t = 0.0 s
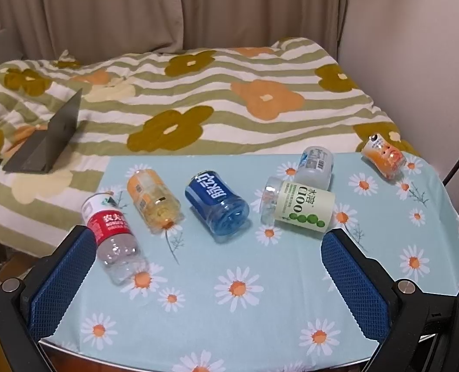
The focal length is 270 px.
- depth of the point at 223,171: 50.4 cm
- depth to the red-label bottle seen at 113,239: 33.5 cm
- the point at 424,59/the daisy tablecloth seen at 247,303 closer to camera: The daisy tablecloth seen at 247,303
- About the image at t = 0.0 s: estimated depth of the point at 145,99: 104.6 cm
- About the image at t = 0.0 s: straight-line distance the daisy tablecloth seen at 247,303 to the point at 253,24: 156.8 cm
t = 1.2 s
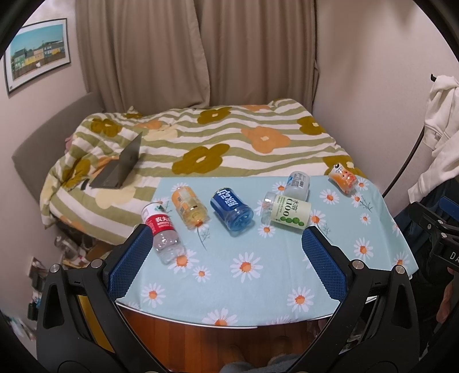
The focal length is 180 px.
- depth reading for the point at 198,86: 135.3 cm
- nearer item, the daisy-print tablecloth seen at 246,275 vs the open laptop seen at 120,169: The daisy-print tablecloth
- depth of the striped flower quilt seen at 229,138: 98.4 cm
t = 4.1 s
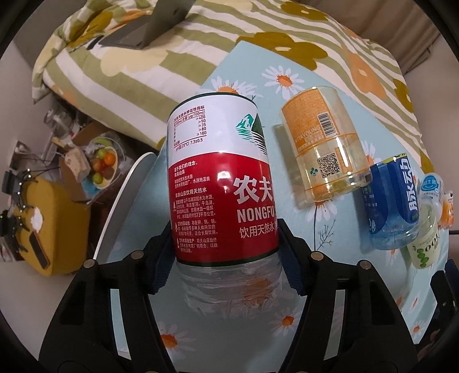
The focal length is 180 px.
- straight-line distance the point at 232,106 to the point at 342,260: 17.4 cm
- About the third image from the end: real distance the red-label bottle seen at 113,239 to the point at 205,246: 13.6 cm
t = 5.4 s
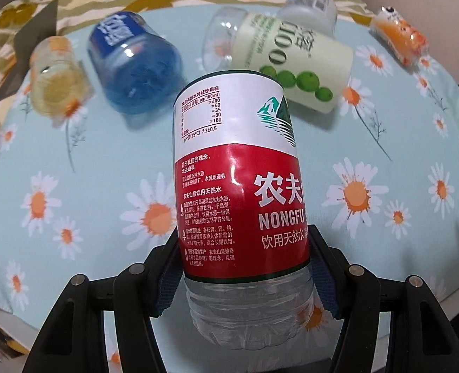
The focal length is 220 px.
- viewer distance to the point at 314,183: 15.7 cm
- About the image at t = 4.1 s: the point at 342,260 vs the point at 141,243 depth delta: 2.7 cm
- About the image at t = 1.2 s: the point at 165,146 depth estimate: 103.4 cm
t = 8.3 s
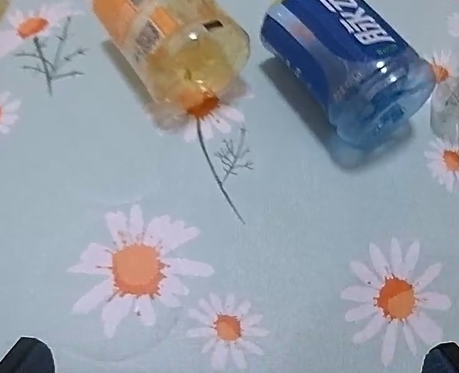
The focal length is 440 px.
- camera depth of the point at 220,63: 23.1 cm
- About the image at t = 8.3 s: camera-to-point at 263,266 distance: 21.5 cm
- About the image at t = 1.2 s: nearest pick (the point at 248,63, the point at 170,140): The point at 170,140
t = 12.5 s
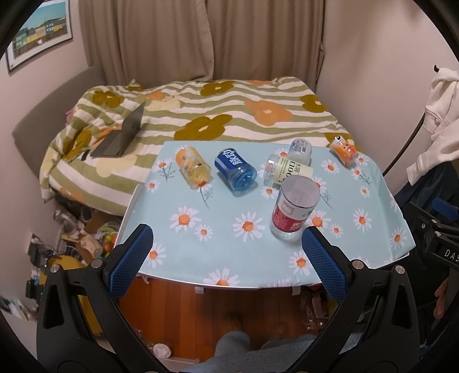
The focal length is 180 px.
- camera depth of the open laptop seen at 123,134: 73.0 cm
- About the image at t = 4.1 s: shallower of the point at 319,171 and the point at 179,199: The point at 179,199
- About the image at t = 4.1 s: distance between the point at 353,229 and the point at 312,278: 12.7 cm
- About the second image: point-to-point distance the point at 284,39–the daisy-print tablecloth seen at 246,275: 174.1 cm
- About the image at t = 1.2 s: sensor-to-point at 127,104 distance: 150.6 cm
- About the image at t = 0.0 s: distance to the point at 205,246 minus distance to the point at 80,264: 30.4 cm
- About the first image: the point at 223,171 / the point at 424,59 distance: 93.1 cm
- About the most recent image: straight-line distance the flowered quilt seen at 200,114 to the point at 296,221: 90.8 cm
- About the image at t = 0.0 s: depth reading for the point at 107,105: 99.9 cm
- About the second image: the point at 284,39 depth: 118.4 cm
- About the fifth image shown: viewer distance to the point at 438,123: 26.8 cm
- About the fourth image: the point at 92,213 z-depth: 14.9 cm
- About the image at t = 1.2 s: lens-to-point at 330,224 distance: 38.2 cm
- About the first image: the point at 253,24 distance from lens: 140.9 cm
